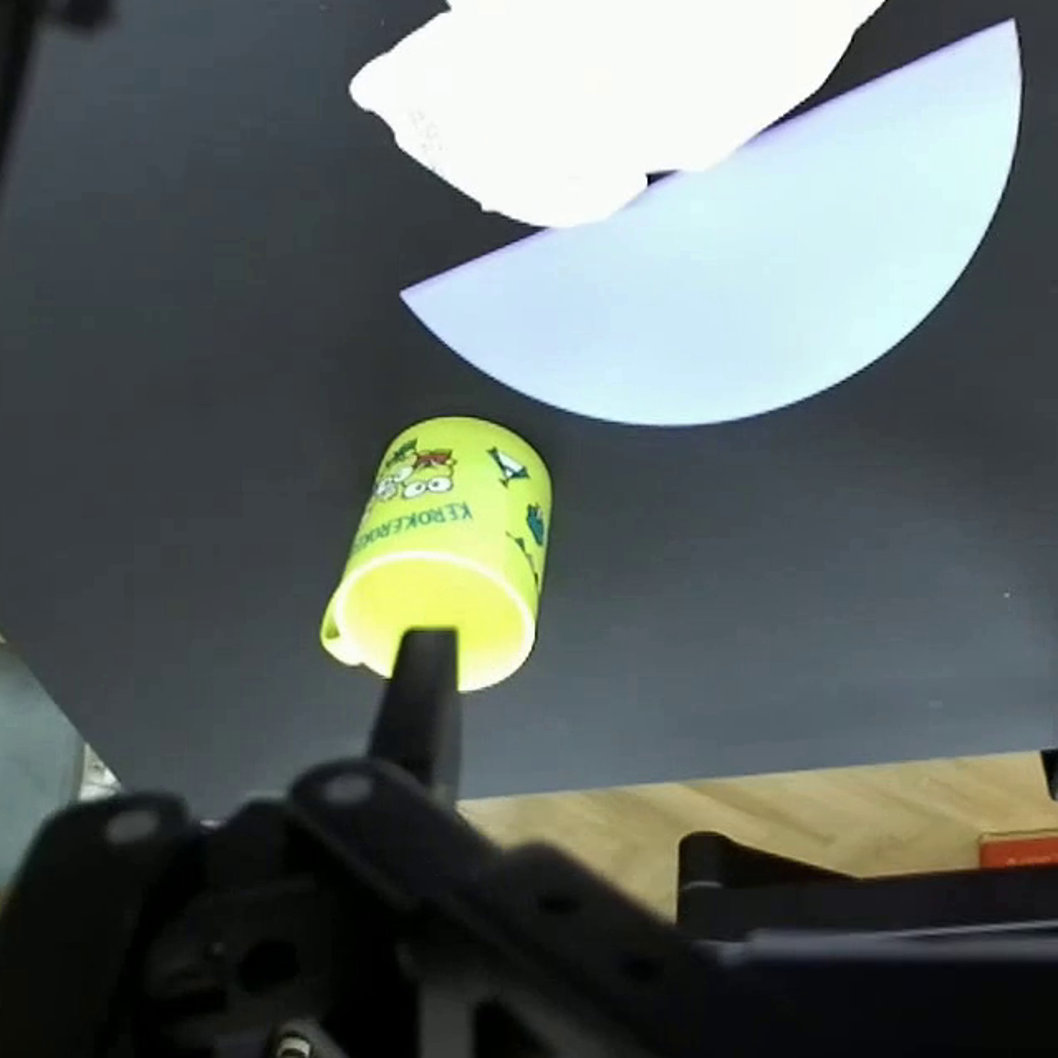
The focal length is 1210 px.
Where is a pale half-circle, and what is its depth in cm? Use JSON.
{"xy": [679, 313], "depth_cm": 51.8}
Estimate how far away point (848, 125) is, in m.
0.458
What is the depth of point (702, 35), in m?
0.438
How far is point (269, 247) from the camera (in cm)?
51.4
